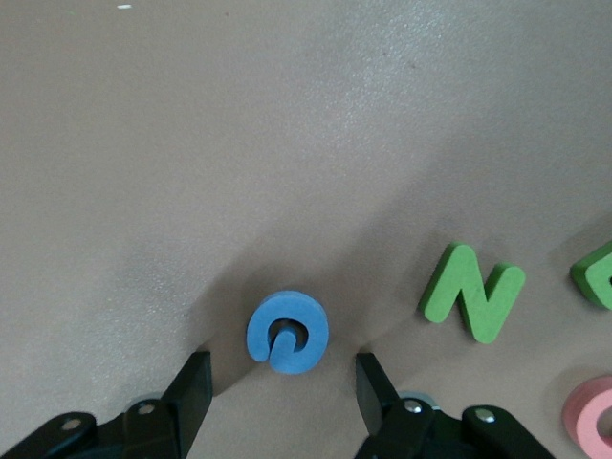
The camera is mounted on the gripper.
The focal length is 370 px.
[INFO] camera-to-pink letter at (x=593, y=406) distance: 5.6 inches
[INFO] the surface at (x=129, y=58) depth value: 5.6 inches
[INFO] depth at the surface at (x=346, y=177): 5.7 inches
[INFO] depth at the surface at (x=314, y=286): 5.9 inches
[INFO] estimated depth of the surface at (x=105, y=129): 5.7 inches
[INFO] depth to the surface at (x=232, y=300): 5.9 inches
